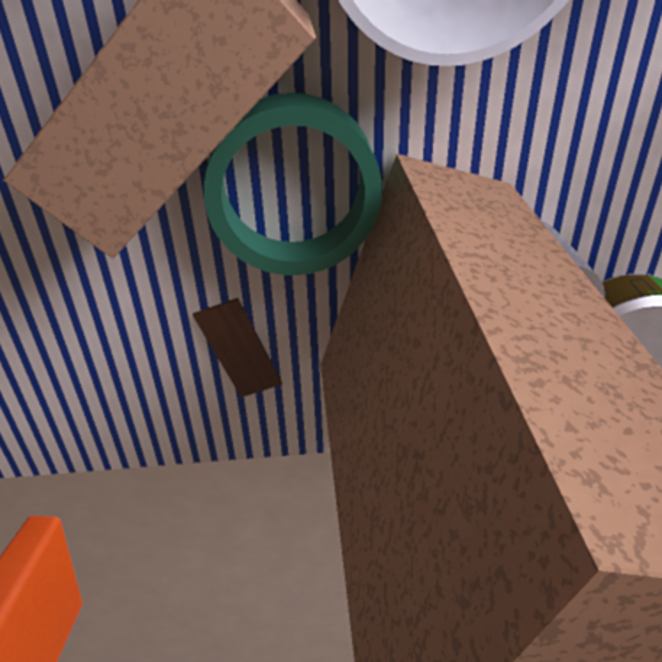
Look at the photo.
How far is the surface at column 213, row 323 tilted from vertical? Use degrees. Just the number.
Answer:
90
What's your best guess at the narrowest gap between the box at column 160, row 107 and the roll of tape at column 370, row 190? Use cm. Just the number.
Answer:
0.6
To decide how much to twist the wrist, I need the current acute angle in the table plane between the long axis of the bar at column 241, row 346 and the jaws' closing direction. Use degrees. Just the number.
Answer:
71
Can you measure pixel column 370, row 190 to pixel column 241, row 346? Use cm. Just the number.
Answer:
14.1
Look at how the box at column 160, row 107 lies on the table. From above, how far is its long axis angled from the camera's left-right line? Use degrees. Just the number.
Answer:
43
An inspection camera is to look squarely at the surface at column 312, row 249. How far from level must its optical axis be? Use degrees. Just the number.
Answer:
0
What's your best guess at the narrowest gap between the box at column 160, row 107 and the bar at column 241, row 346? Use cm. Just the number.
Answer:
7.6
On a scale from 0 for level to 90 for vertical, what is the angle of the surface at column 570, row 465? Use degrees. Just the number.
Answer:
90
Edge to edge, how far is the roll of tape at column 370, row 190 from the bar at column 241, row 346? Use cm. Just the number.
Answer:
3.7
